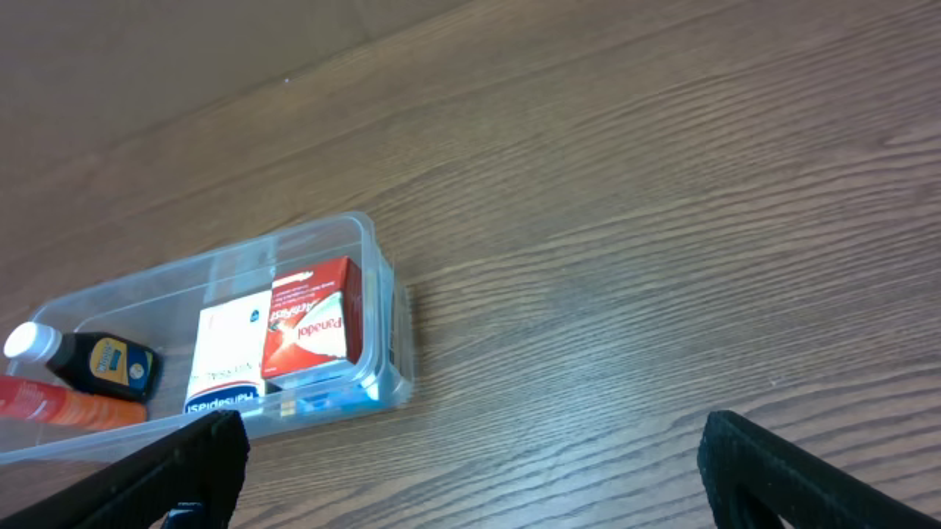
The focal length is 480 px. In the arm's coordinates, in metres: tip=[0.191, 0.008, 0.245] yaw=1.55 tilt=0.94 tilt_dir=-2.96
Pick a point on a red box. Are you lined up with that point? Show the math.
Red box: at (315, 316)
Going straight down, the gripper lands at: (569, 493)
Gap right in the image ≈ -0.169 m
Gap up in the image ≈ 0.117 m
Image right, in the arm's axes = (cos(yaw), sin(yaw)) = (cos(1.55), sin(1.55)) = (0.021, 1.000)
Image up, in the arm's axes = (-sin(yaw), cos(yaw)) = (-1.000, 0.021)
Move = gap right * image right + gap up * image up = -0.169 * (0.021, 1.000) + 0.117 * (-1.000, 0.021) = (-0.121, -0.167) m
Goal = tip + move = (0.191, 0.008) + (-0.121, -0.167) = (0.070, -0.159) m
Distance to move = sqrt((-0.121)^2 + (-0.167)^2) = 0.206 m
Lined up (within 0.02 m)? 0.206 >= 0.02, so no
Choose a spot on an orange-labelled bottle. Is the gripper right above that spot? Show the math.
Orange-labelled bottle: at (34, 401)
Going straight down, the gripper lands at: (569, 493)
Gap right in the image ≈ -0.389 m
Gap up in the image ≈ 0.060 m
Image right, in the arm's axes = (cos(yaw), sin(yaw)) = (cos(1.55), sin(1.55)) = (0.021, 1.000)
Image up, in the arm's axes = (-sin(yaw), cos(yaw)) = (-1.000, 0.021)
Move = gap right * image right + gap up * image up = -0.389 * (0.021, 1.000) + 0.060 * (-1.000, 0.021) = (-0.068, -0.388) m
Goal = tip + move = (0.191, 0.008) + (-0.068, -0.388) = (0.123, -0.380) m
Distance to move = sqrt((-0.068)^2 + (-0.388)^2) = 0.394 m
Lined up (within 0.02 m)? 0.394 >= 0.02, so no
